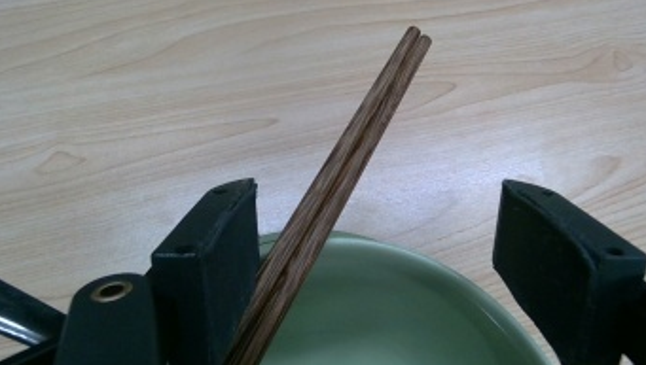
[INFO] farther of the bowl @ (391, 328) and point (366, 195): point (366, 195)
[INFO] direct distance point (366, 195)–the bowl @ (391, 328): 73 mm
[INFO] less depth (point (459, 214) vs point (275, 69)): point (459, 214)
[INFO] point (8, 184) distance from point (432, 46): 224 mm
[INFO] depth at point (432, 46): 232 mm
